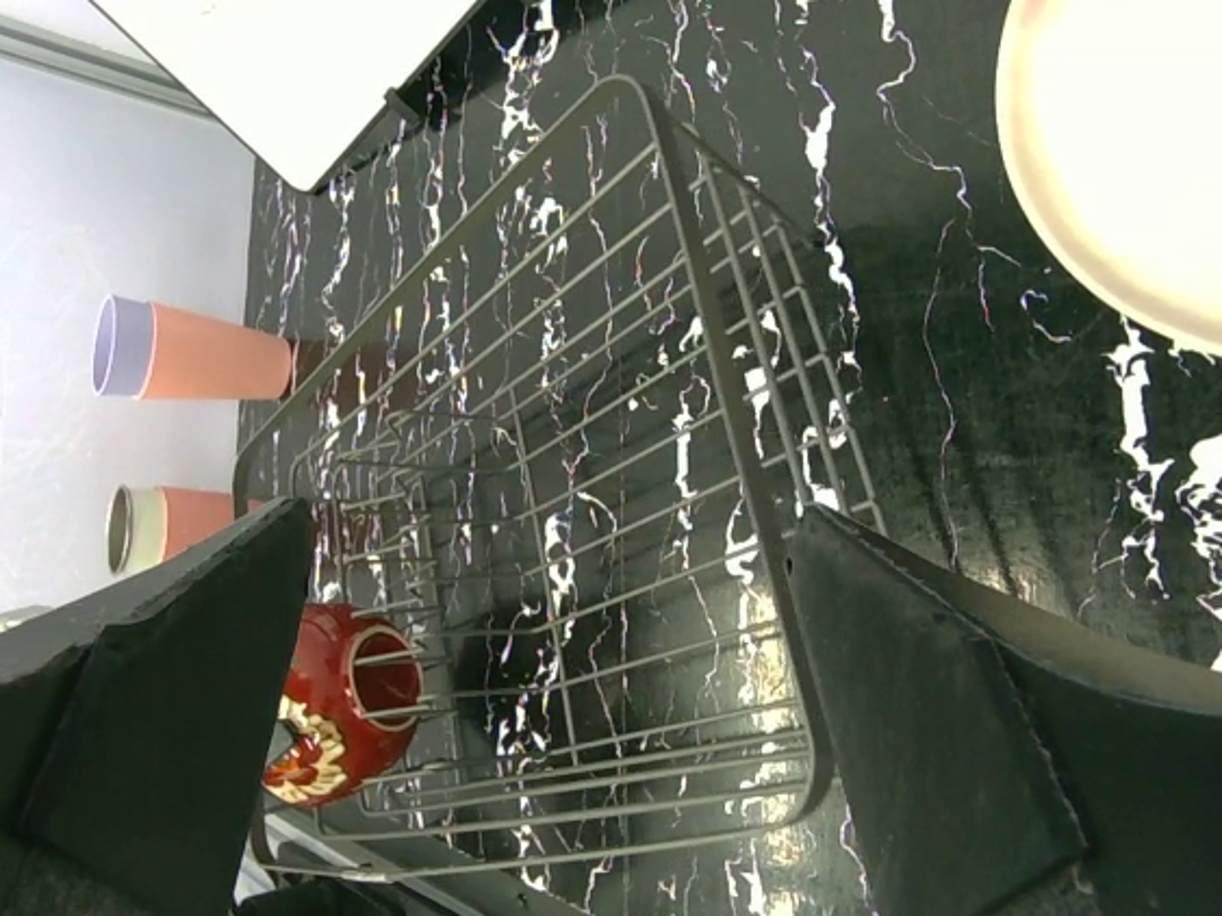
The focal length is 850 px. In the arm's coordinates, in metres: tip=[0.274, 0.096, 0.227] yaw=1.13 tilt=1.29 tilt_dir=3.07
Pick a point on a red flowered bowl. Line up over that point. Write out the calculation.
Red flowered bowl: pixel (352, 689)
Going straight down, the gripper lands at: (1050, 554)
Offset right in the picture: about -0.317 m
Offset up in the picture: about -0.057 m
Picture right, in the arm's axes = (cos(yaw), sin(yaw)) = (cos(1.13), sin(1.13)) = (0.427, 0.904)
Picture up, in the arm's axes = (-sin(yaw), cos(yaw)) = (-0.904, 0.427)
Move = offset right * picture right + offset up * picture up = -0.317 * (0.427, 0.904) + (-0.057) * (-0.904, 0.427) = (-0.084, -0.311) m
Target = tip + move = (0.274, 0.096) + (-0.084, -0.311) = (0.190, -0.215) m
Length of the move = sqrt((-0.084)^2 + (-0.311)^2) = 0.322 m
Lined up before the move (within 0.02 m)? 0.322 >= 0.02, so no
